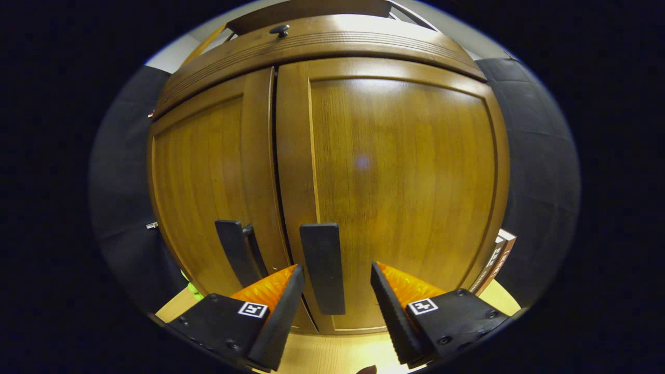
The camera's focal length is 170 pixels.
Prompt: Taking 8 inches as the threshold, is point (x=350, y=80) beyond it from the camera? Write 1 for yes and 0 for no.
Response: 0

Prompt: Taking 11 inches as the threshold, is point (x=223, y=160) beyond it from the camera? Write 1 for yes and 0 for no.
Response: 0

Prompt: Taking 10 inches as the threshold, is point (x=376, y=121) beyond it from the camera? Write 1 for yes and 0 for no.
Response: 0

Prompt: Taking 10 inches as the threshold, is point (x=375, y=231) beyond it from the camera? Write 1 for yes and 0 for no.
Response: 0

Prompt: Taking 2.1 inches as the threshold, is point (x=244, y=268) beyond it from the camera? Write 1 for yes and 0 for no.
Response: 1

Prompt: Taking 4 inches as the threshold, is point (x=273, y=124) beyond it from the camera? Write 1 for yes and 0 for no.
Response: 1

